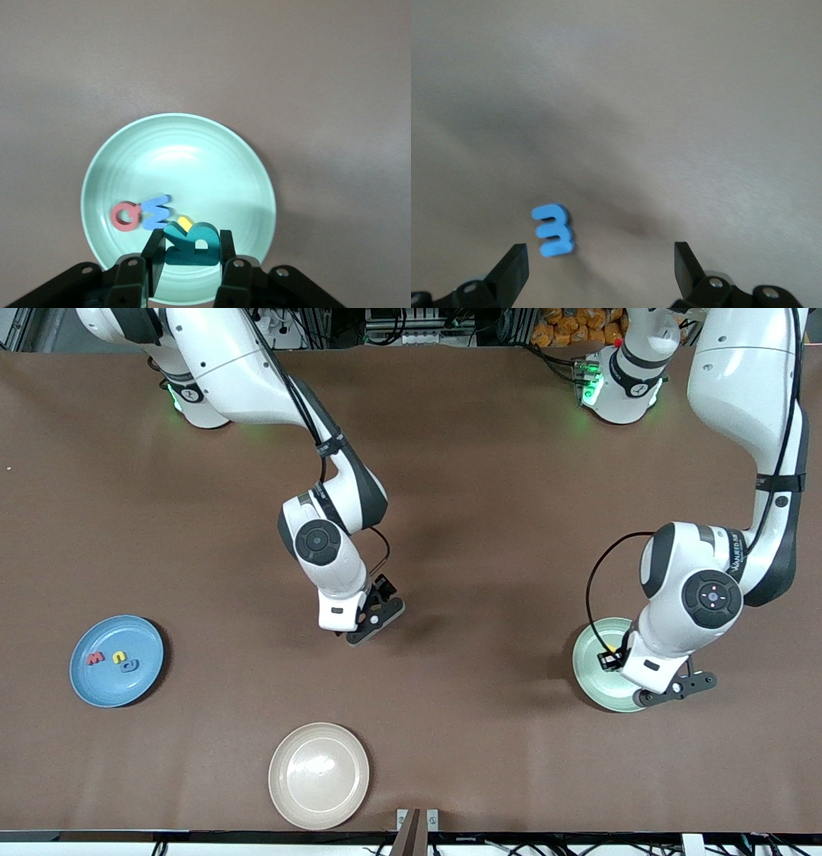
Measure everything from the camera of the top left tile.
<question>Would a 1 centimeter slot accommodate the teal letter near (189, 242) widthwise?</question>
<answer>no</answer>
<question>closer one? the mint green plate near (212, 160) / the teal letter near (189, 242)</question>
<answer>The closer one is the teal letter.</answer>
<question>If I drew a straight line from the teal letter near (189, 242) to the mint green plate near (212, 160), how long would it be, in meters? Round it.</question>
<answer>Roughly 0.13 meters in a straight line.</answer>
